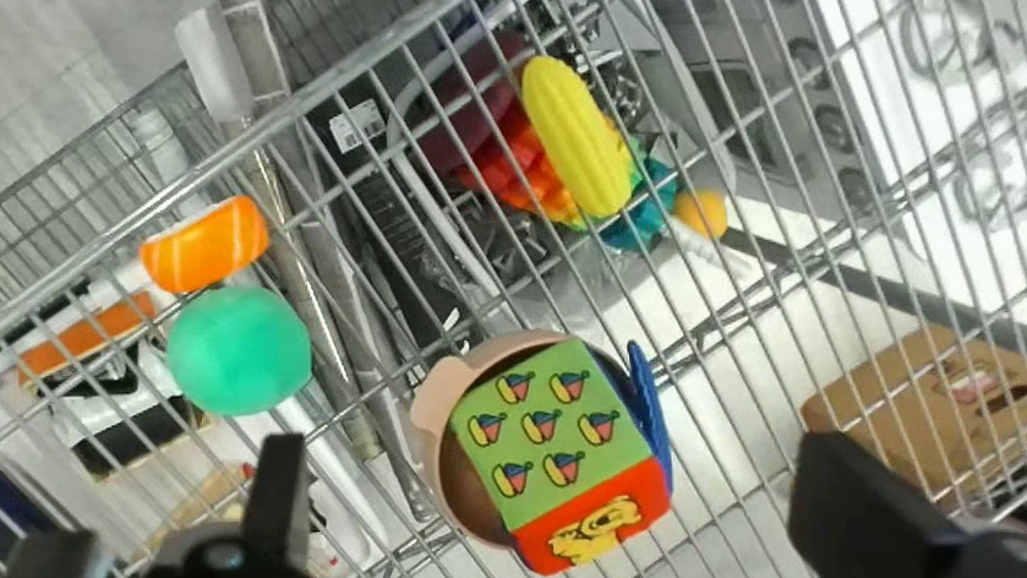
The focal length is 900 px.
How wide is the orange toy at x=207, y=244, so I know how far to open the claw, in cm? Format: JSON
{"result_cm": 3.1}
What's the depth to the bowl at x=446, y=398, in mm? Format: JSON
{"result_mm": 452}
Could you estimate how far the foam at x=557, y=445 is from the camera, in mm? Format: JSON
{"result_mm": 429}
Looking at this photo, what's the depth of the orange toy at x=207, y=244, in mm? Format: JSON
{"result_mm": 415}
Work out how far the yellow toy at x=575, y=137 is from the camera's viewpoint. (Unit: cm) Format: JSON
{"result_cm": 44.6}
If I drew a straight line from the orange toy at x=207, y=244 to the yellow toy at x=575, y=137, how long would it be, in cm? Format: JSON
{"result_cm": 18.8}
